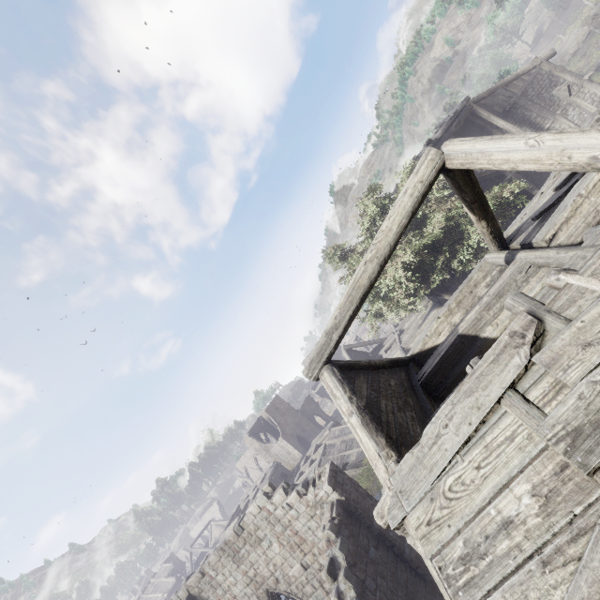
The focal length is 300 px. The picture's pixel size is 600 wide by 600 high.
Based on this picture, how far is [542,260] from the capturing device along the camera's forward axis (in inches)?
252

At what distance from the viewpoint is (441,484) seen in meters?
3.39

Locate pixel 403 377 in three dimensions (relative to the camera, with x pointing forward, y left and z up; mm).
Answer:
(8516, -2941, -2195)

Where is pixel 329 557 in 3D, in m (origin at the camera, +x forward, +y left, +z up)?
(10.01, -0.99, -8.58)

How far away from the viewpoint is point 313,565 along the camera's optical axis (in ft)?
40.6

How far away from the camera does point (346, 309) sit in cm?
612

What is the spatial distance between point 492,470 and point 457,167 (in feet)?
14.7

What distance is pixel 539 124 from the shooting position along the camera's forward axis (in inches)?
831

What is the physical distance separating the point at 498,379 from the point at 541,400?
0.40 m

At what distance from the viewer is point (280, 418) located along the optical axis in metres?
44.4

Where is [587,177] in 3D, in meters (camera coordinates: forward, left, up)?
(6.67, -6.39, 2.72)

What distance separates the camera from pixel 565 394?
2.81 m

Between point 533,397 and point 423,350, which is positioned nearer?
point 533,397

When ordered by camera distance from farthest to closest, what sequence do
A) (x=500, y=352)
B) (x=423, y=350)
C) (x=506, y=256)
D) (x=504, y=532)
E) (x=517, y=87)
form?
(x=517, y=87) → (x=423, y=350) → (x=506, y=256) → (x=500, y=352) → (x=504, y=532)

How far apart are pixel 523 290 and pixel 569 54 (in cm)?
6298

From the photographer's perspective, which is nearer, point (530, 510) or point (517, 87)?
point (530, 510)

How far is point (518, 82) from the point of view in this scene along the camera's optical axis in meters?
21.1

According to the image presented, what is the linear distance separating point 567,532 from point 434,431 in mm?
1336

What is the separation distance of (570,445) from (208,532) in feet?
265

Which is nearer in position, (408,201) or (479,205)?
(408,201)

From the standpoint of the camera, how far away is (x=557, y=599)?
233 centimetres

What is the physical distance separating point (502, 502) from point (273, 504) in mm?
12035

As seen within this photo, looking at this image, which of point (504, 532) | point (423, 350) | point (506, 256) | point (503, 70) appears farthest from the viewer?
point (503, 70)
